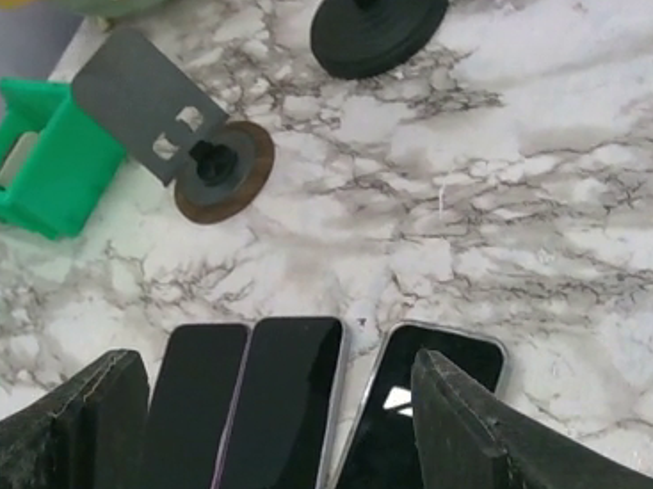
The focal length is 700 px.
Tell me the distance from the camera to the green block. Give it in cm. Reply in plain English.
Along the camera's viewing axis, the green block is 56 centimeters out.
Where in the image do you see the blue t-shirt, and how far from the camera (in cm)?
I can't spot any blue t-shirt.
